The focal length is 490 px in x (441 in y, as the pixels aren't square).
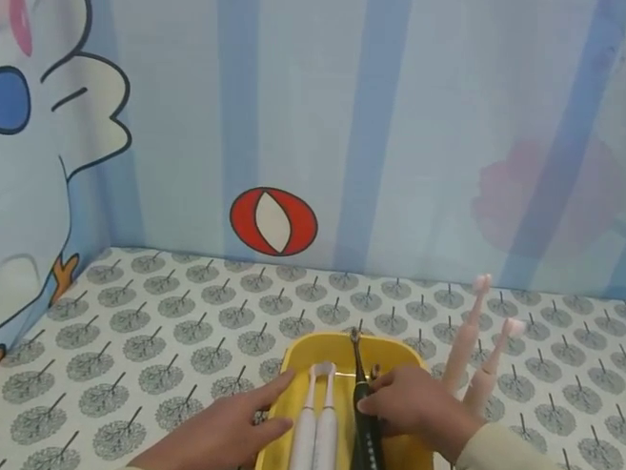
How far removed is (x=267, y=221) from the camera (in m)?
0.804

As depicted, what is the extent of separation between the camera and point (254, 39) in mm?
645

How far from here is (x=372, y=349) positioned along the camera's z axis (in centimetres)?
63.2

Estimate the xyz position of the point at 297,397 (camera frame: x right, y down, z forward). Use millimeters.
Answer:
(-16, 214, 591)

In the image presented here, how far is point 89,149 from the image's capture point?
2.454ft

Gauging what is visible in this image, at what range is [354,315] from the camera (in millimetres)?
734

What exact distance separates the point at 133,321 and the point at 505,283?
1.914 ft

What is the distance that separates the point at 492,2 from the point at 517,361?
0.525 meters

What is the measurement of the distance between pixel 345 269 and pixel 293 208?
0.485 feet

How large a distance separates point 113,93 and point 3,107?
7.72 inches

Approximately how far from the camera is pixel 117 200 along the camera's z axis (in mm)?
817

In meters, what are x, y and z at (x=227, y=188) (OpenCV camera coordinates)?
(-0.130, -0.080, 0.786)

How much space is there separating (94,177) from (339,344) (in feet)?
1.509

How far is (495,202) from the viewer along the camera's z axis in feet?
2.419

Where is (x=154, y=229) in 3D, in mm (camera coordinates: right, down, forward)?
(-257, -9, 846)

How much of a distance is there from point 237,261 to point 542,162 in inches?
20.19

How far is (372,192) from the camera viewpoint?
2.448 feet

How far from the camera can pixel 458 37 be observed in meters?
0.612
